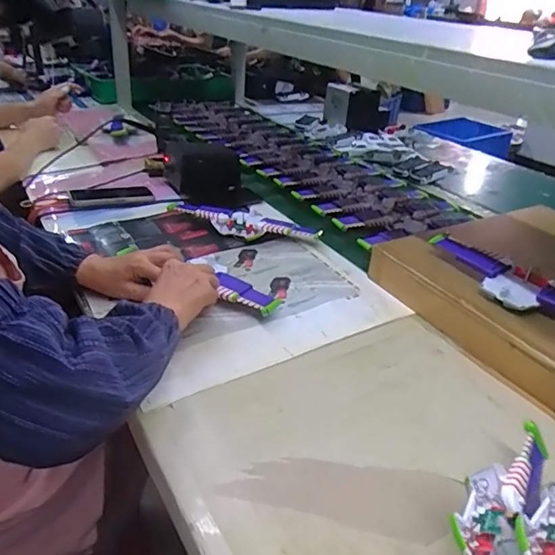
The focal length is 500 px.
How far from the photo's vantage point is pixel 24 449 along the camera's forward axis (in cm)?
39.8

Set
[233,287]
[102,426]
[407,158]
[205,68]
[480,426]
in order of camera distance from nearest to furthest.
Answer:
[102,426] < [480,426] < [233,287] < [407,158] < [205,68]

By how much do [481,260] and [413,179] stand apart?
56.9 centimetres

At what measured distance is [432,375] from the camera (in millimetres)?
638

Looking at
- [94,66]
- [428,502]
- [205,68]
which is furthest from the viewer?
[205,68]

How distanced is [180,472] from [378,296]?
431 mm

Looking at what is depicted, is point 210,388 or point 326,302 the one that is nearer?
point 210,388

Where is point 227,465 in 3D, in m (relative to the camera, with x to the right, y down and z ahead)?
(-0.051, 0.190, 0.507)

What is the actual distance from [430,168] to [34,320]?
1134mm

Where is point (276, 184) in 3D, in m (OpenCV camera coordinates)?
(-0.002, -0.220, 1.189)

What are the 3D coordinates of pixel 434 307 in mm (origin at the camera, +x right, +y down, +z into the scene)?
(240, 46, 767)

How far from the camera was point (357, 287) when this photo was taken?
2.685ft

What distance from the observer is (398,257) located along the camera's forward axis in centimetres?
81.4

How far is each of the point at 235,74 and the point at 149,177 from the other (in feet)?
3.922

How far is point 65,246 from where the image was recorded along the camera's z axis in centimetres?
73.4

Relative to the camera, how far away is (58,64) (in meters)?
1.955

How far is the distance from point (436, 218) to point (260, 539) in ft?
2.563

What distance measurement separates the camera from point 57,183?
43.29 inches

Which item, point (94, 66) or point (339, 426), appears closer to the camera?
point (339, 426)

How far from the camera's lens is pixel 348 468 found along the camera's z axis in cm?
51.6

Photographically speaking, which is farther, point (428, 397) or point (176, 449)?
point (428, 397)

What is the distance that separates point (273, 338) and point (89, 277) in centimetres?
28.7

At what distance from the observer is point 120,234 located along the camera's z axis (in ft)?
2.974
